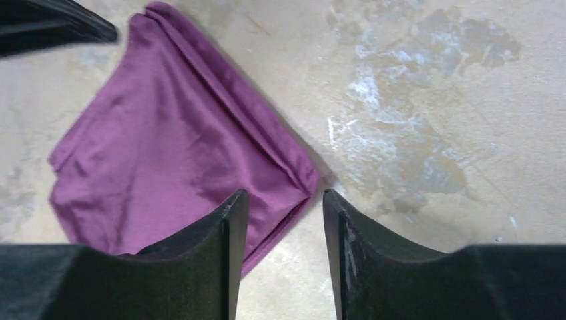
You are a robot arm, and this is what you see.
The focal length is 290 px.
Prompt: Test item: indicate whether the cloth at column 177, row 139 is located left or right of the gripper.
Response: left

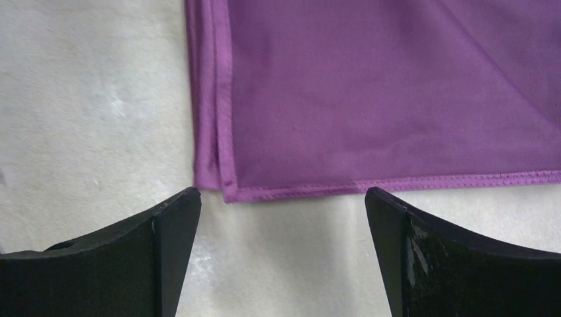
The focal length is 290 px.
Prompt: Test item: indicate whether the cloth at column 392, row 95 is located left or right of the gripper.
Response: right

